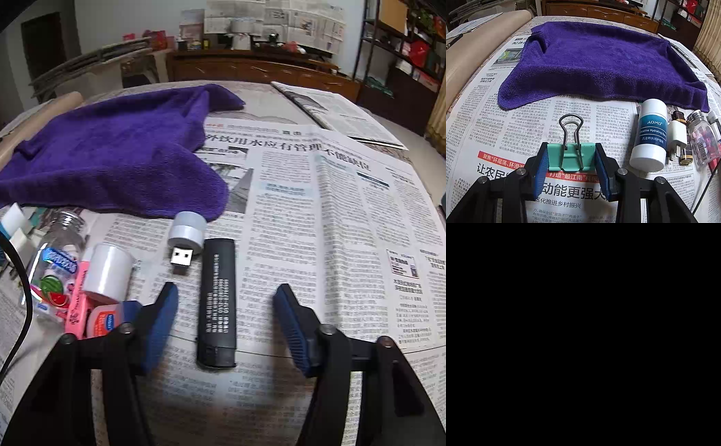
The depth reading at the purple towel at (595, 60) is 0.219 metres.
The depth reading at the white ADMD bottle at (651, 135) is 0.110 metres.
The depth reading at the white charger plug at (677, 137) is 0.119 metres.
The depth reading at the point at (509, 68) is 0.194 metres.
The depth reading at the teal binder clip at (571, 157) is 0.109 metres.
